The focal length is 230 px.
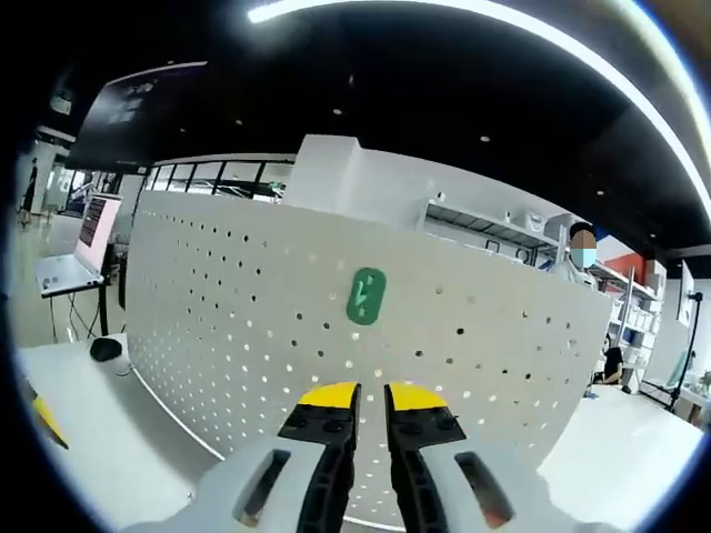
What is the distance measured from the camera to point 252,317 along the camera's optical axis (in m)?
0.200

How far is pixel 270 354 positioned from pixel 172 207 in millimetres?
250

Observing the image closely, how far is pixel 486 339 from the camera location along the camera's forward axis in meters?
0.163

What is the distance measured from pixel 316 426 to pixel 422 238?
145mm

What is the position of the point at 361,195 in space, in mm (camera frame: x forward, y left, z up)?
(2693, 69, 907)

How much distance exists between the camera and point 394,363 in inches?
6.92

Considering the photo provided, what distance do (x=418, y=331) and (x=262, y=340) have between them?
5.51 inches

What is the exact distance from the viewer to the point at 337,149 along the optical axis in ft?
8.574

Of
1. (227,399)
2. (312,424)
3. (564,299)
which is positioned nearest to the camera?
(312,424)

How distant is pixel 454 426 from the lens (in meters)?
0.064

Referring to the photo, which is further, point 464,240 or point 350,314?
point 464,240

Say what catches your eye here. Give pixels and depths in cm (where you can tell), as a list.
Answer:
- white pegboard (222, 322): 20.9 cm
- green hook (367, 295): 17.9 cm
- dark mouse (107, 350)

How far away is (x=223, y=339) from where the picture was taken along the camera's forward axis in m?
0.209

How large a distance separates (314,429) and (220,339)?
206 millimetres

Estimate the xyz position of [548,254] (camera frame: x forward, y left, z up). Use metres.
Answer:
(2.222, -2.177, 0.212)

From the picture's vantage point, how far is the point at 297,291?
19.1 cm

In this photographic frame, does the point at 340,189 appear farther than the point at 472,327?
Yes

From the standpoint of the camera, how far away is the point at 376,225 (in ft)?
0.587
